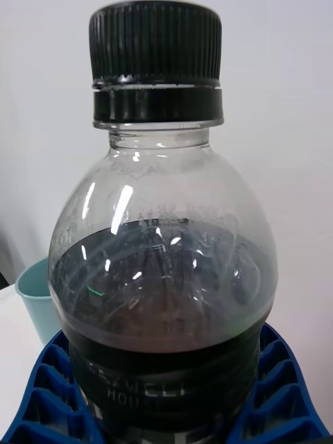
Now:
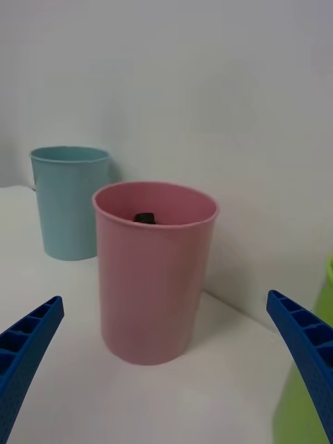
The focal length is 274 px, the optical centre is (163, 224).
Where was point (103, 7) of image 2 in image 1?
[75, 82]
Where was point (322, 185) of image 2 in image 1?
out of view
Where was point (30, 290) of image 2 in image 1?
out of view
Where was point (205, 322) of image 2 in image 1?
out of view
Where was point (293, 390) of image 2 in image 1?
out of view
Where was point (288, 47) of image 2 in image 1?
out of view
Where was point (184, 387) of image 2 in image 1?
out of view
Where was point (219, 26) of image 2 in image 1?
[226, 79]
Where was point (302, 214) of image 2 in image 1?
out of view
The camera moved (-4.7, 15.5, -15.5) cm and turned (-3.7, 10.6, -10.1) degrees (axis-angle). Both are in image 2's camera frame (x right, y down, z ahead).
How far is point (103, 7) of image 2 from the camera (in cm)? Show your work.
Match in image 1: (75, 82)
Lens distortion: too large to triangulate
Depth by eye ≈ 53.2 cm
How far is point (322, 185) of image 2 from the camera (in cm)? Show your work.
Match in image 1: out of view, so can't triangulate
Depth by eye ≈ 36.5 cm
